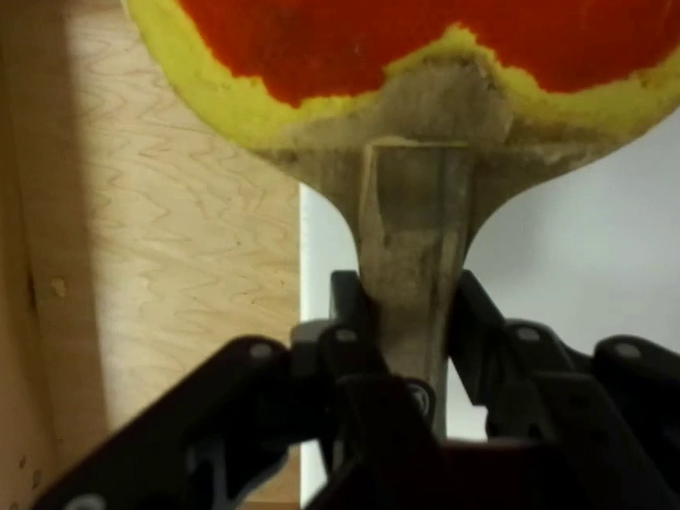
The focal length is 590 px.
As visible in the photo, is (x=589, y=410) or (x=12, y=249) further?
(x=12, y=249)

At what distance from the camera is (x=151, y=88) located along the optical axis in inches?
13.97

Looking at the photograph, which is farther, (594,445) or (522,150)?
(522,150)

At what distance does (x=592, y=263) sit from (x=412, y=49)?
0.161 meters

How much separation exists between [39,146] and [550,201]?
307 mm

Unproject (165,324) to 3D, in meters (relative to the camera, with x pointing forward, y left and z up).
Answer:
(0.411, 0.125, -0.050)

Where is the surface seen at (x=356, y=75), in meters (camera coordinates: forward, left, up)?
(0.118, -0.003, 0.036)

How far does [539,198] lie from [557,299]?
0.044 m

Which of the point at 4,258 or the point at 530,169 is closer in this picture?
the point at 530,169

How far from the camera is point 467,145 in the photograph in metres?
0.125

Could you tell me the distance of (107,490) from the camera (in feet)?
0.268

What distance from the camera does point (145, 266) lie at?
15.54 inches

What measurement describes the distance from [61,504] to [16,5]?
0.349 metres

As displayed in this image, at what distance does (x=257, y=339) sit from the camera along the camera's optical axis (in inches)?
4.85

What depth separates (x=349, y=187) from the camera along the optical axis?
0.132m

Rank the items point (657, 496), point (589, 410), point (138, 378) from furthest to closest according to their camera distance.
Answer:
1. point (138, 378)
2. point (589, 410)
3. point (657, 496)

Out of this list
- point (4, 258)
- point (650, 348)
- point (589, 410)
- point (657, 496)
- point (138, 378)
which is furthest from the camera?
point (138, 378)

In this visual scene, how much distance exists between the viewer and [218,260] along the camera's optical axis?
396mm

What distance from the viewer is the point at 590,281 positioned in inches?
9.71

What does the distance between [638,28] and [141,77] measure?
12.06 inches

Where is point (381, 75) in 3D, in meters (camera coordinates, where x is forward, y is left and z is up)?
(0.117, -0.008, 0.036)

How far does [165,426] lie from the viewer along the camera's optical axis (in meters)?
0.095

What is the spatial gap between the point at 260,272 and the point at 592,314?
8.61 inches
